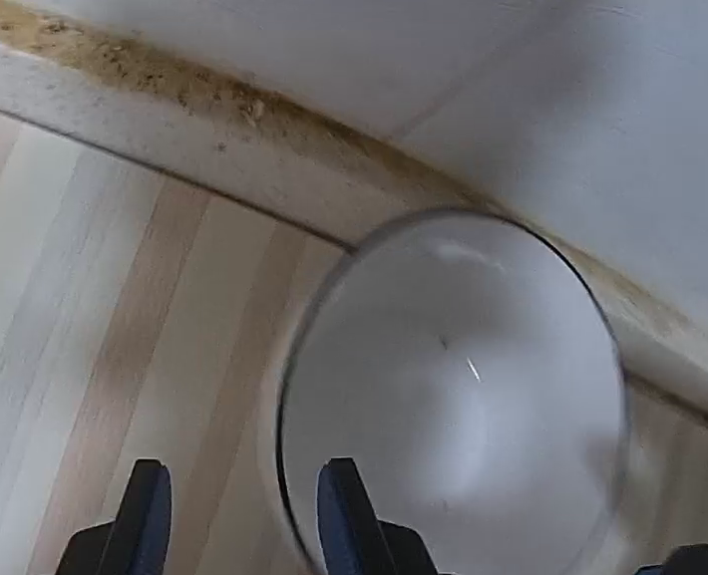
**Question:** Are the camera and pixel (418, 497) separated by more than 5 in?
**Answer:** Yes

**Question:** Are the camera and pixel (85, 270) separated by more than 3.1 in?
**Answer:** Yes

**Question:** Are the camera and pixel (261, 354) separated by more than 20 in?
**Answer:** No

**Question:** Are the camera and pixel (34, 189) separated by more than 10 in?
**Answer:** No

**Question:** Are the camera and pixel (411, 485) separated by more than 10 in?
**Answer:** No

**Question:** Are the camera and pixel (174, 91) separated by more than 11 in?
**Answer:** No

